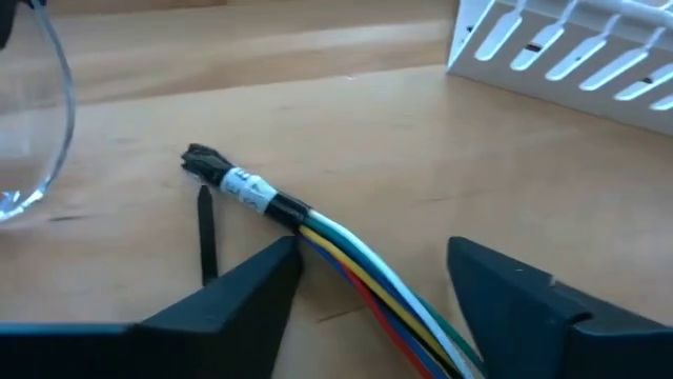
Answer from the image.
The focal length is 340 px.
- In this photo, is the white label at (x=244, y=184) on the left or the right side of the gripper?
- Left.
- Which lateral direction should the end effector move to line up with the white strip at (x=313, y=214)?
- Left.
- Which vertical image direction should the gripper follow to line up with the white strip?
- Up.
